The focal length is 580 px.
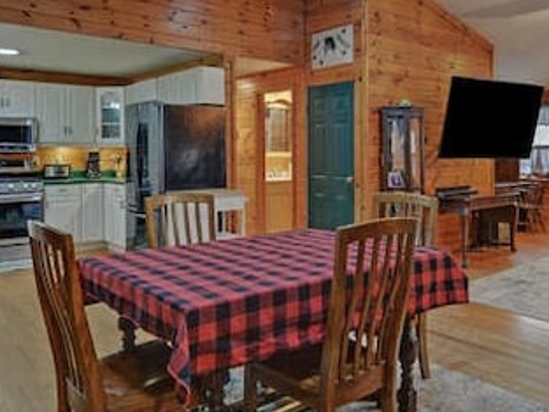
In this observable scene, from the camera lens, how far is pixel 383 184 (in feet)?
18.8

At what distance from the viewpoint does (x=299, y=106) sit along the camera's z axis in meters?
6.32

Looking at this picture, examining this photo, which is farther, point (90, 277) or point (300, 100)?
point (300, 100)

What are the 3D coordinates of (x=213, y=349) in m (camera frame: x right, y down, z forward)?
(-0.19, 0.44, 1.77)

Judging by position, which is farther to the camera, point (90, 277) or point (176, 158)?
point (176, 158)

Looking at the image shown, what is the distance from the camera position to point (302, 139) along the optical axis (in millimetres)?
6347

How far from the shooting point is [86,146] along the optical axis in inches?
295

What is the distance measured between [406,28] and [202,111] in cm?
226

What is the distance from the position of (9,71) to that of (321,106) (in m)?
3.85

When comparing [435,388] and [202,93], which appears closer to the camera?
[435,388]

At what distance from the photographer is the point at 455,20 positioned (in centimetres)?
671

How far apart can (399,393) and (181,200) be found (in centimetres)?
150

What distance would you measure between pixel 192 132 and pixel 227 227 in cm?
101

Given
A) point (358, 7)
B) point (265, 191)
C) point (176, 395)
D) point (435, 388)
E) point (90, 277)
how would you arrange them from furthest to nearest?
point (265, 191) > point (358, 7) > point (435, 388) > point (90, 277) > point (176, 395)

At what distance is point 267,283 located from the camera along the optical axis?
2.00 meters

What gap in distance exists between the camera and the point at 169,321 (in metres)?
1.82

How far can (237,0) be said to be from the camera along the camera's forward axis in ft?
18.5

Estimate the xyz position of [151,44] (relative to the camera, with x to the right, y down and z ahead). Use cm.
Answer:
(-107, -140, 513)

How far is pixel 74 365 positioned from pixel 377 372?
1.06 m

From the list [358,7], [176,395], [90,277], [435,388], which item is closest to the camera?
[176,395]

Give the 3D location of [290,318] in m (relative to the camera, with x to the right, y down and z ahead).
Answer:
(0.05, 0.38, 1.95)

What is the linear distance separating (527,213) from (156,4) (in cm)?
677

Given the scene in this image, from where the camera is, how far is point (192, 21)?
5.30m
